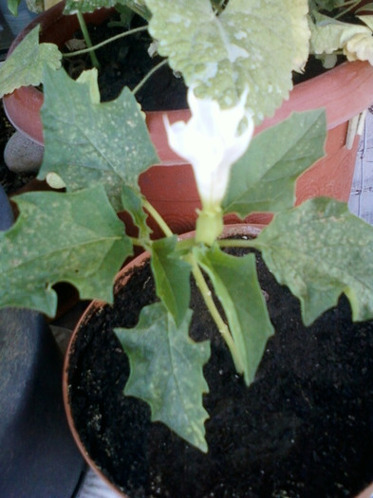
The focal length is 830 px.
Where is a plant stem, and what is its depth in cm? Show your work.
Location: (215, 313)
Endpoints: (189, 255), (242, 372)
Apparent size = √((242 − 189)² + (372 − 255)²) = 128 px
Physical size ≈ 7.8 cm
Depth = focal length × physical size / apparent size = 830 × 7.8 / 128 = 50.6 cm
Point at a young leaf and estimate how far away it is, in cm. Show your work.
Location: (168, 371)
Endpoints: (143, 308), (202, 451)
Apparent size = √((202 − 143)² + (451 − 308)²) = 155 px
Physical size ≈ 8.9 cm
Depth = focal length × physical size / apparent size = 830 × 8.9 / 155 = 47.7 cm
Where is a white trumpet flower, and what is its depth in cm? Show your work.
Location: (212, 147)
Endpoints: (210, 240), (212, 100)
Apparent size = √((212 − 210)² + (240 − 100)²) = 140 px
Physical size ≈ 6.9 cm
Depth = focal length × physical size / apparent size = 830 × 6.9 / 140 = 40.9 cm
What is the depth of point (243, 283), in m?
0.431
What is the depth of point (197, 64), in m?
0.511
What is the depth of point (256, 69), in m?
0.519
